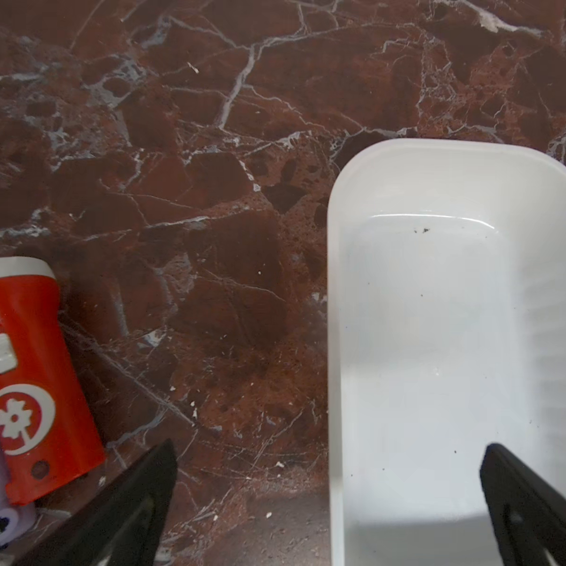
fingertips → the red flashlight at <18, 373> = 17.0 cm
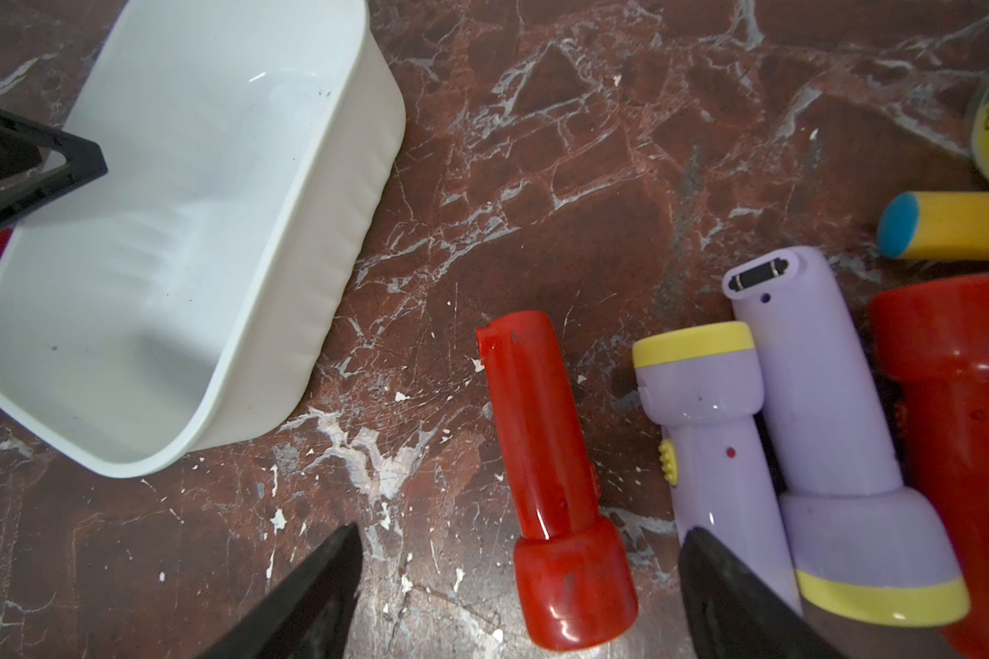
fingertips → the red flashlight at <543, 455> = 5.8 cm
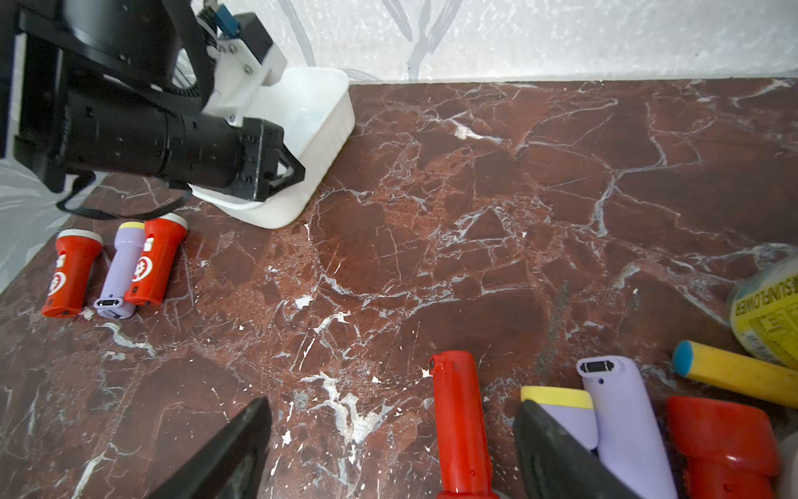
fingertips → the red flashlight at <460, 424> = 14.0 cm
